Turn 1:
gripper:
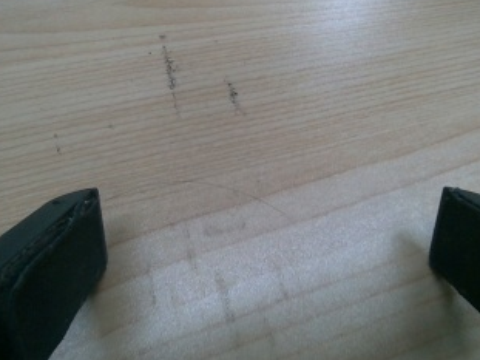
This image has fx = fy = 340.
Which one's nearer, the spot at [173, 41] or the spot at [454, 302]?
the spot at [454, 302]
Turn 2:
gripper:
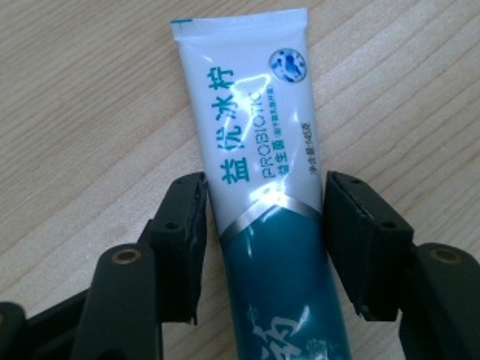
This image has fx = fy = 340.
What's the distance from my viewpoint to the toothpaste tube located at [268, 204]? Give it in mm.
approximately 85mm
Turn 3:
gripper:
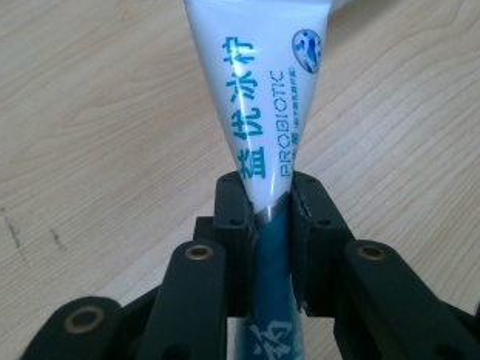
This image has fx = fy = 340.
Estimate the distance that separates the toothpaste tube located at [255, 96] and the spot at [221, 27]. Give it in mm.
approximately 22mm
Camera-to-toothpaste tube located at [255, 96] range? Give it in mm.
approximately 90mm
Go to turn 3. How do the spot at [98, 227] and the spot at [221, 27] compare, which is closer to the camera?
the spot at [221, 27]
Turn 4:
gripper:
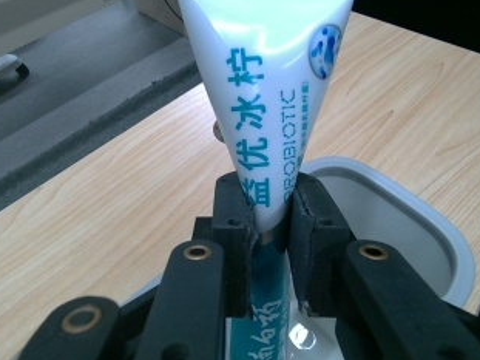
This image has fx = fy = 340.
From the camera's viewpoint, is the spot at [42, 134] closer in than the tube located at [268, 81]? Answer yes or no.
no
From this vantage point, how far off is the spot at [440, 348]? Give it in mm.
approximately 48mm
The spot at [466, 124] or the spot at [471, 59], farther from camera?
the spot at [471, 59]
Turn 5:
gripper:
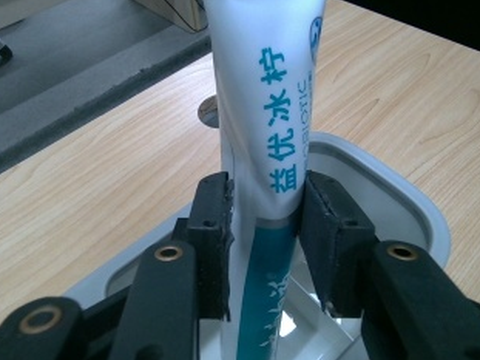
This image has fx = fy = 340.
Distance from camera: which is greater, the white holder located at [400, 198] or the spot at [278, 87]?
the white holder located at [400, 198]
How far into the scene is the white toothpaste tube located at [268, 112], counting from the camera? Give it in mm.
approximately 78mm
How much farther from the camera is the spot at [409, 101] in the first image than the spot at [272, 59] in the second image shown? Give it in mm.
30mm
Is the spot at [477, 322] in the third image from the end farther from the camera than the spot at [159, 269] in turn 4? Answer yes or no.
no
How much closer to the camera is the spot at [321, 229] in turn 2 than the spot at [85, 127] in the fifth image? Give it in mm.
233mm
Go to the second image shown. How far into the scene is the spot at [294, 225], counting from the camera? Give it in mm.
approximately 84mm
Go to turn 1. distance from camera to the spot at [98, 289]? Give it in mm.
approximately 92mm
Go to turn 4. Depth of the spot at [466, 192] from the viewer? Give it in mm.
approximately 262mm
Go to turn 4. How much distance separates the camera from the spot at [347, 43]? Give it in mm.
approximately 399mm
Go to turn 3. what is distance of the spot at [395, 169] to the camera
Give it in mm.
approximately 197mm
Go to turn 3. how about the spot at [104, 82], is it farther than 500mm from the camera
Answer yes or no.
no
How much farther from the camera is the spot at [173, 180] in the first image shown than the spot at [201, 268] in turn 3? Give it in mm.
41mm
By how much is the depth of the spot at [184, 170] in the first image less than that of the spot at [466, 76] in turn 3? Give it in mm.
105mm
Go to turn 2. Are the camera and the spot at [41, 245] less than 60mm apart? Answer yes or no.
no
